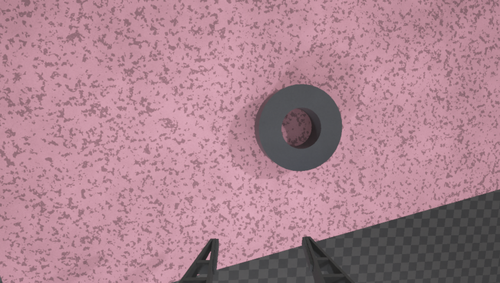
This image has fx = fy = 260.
Question: Does the hand's line of travel pass the spot at x=186, y=105 at a distance of 1.4 inches or less?
A: No
B: Yes
Answer: A

Question: The roll of tape @ x=319, y=135 closer than 2 inches to the fingertips?
A: No
B: Yes
Answer: A

Question: How much reach is still needed along the approach axis to get level with the spot at x=15, y=247?
A: 1.7 inches
B: 8.5 inches
C: 2.9 inches
D: 4.9 inches
Answer: A

